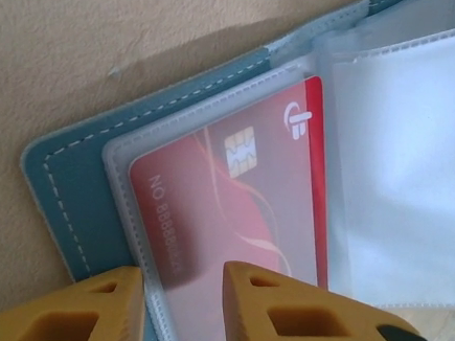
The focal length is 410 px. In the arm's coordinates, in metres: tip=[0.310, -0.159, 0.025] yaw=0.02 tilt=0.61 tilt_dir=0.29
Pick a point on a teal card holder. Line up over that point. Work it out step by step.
Teal card holder: at (71, 199)
Going straight down, the gripper lands at: (169, 270)
Error right in the image ≈ -0.022 m
Error up in the image ≈ 0.023 m
Image right, in the arm's axes = (cos(yaw), sin(yaw)) = (cos(0.02), sin(0.02)) = (1.000, 0.020)
Image up, in the arm's axes = (-sin(yaw), cos(yaw)) = (-0.020, 1.000)
Move = error right × image right + error up × image up = -0.022 × (1.000, 0.020) + 0.023 × (-0.020, 1.000) = (-0.022, 0.023) m
Goal = tip + move = (0.310, -0.159) + (-0.022, 0.023) = (0.288, -0.136) m
Length of the move = √((-0.022)² + 0.023²) = 0.032 m
Already lined up (within 0.02 m)? 0.032 ≥ 0.02, so no
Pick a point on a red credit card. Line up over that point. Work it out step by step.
Red credit card: at (233, 199)
Going straight down, the gripper lands at: (169, 270)
Error right in the image ≈ 0.018 m
Error up in the image ≈ 0.014 m
Image right, in the arm's axes = (cos(yaw), sin(yaw)) = (cos(0.02), sin(0.02)) = (1.000, 0.020)
Image up, in the arm's axes = (-sin(yaw), cos(yaw)) = (-0.020, 1.000)
Move = error right × image right + error up × image up = 0.018 × (1.000, 0.020) + 0.014 × (-0.020, 1.000) = (0.018, 0.014) m
Goal = tip + move = (0.310, -0.159) + (0.018, 0.014) = (0.328, -0.145) m
Length of the move = √(0.018² + 0.014²) = 0.023 m
Already lined up (within 0.02 m)? 0.023 ≥ 0.02, so no
